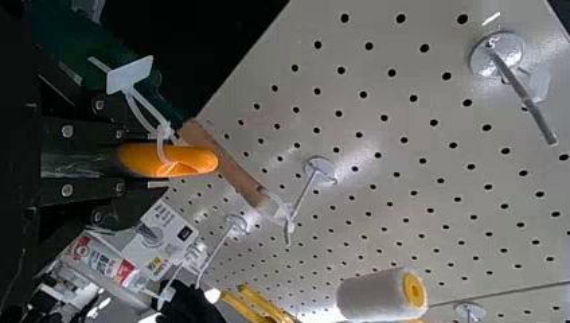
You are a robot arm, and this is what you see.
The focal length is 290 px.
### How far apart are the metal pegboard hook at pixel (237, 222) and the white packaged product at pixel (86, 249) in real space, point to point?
~20.6 cm.

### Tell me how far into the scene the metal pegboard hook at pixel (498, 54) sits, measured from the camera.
~20.5 cm.

